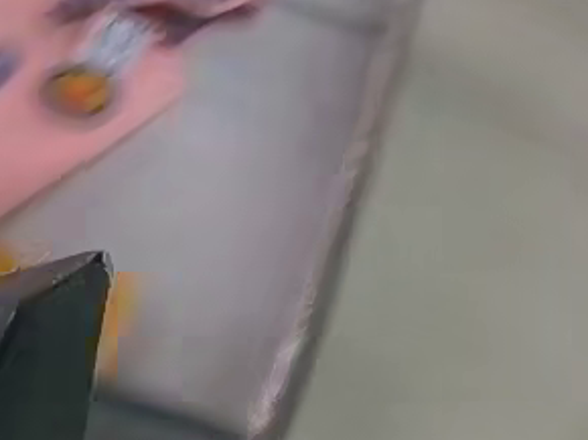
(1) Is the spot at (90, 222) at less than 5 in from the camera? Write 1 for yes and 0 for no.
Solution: 0
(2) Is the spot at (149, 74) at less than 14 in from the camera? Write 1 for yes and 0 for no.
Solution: 1
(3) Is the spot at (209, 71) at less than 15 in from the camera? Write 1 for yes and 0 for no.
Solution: 1
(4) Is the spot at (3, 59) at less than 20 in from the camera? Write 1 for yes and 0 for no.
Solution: 1
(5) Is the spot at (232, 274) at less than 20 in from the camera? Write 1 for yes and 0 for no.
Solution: 1
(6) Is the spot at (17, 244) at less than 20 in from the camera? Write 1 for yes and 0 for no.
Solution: 1
